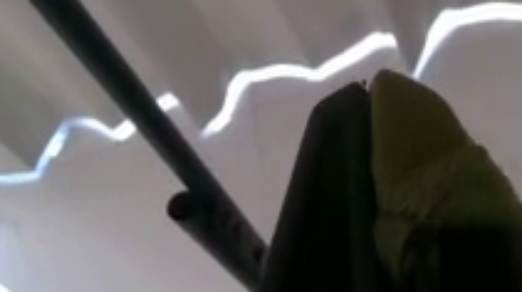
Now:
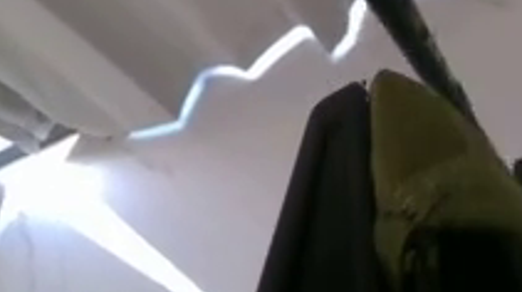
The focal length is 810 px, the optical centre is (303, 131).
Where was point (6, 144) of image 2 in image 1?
out of view
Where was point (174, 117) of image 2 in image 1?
[29, 167]
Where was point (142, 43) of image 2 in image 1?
out of view
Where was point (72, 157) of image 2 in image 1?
out of view
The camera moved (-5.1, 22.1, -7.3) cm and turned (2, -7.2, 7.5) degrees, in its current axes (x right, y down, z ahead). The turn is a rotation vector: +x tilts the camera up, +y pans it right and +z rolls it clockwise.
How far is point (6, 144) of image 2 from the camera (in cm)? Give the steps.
Same point in image 1: out of view, so can't triangulate
Estimated depth: about 185.2 cm
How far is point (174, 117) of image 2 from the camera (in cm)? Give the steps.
Same point in image 1: (29, 167)
Lens distortion: small
With the camera's turn undone = (29, 167) rotated by (-2, 7.2, -7.5) degrees = (146, 222)
Parallax in y = 222 - 117 = 105 px
Pixels from centre = 222 - 131 = 91 px
Depth = (focal length * move down - pixels from centre * move ahead) / parallax = (810 * 22.1 - 91 * (-7.3)) / 105 = (17901 - (-664.3)) / 105 = 18565.3 / 105 = 176.8 cm
